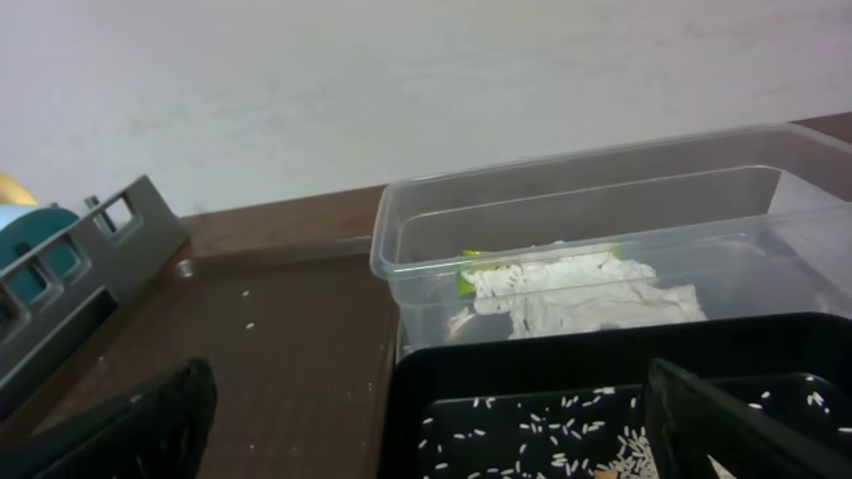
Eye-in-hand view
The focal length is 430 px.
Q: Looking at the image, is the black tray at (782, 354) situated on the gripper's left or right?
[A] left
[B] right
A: [B] right
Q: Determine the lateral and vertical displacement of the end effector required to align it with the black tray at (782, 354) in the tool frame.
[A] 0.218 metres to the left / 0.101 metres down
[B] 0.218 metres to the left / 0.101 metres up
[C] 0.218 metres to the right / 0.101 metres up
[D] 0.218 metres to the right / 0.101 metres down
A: [D] 0.218 metres to the right / 0.101 metres down
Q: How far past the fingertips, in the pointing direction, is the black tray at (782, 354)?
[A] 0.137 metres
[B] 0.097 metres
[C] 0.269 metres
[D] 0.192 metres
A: [A] 0.137 metres
